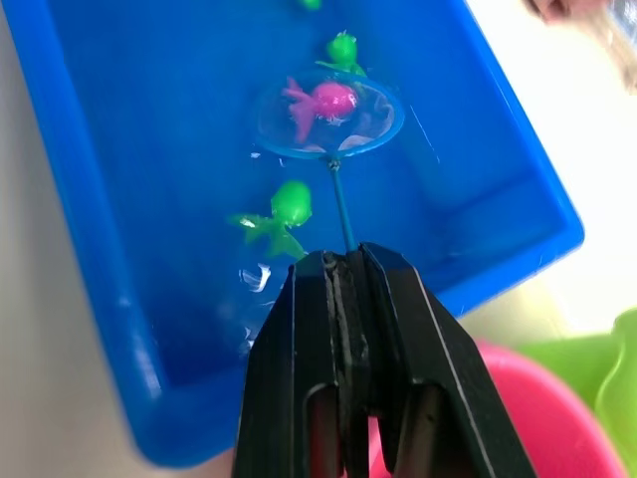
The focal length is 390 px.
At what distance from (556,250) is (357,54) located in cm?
16.3

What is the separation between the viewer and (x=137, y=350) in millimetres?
96

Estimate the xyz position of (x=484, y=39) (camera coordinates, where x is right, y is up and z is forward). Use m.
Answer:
(0.088, 0.105, 0.205)

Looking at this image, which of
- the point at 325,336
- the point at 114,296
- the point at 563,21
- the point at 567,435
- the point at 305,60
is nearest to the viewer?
the point at 325,336

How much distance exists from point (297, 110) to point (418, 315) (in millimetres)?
159

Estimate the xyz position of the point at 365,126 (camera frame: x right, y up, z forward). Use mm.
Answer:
(24, 56, 199)

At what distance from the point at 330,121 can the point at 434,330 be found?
15.6 centimetres

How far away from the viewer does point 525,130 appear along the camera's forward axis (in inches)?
7.86

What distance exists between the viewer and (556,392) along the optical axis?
156mm

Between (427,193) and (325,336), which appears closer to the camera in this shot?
(325,336)

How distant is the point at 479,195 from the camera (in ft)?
0.73

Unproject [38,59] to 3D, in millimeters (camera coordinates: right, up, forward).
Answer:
(-81, 51, 110)

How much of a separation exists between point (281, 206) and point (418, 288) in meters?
0.12

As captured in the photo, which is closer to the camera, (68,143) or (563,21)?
(68,143)

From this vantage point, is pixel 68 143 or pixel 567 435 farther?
pixel 567 435

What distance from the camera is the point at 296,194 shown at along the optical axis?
184mm

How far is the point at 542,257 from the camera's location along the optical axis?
0.611 ft

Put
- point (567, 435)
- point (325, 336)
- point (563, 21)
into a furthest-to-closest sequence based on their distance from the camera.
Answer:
point (563, 21) → point (567, 435) → point (325, 336)

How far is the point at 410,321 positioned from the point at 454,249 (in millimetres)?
183

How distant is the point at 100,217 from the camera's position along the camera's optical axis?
0.339 ft

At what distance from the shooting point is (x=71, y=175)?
10.3 cm

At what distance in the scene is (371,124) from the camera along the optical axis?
19.9 cm

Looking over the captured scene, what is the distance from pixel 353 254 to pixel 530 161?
158mm
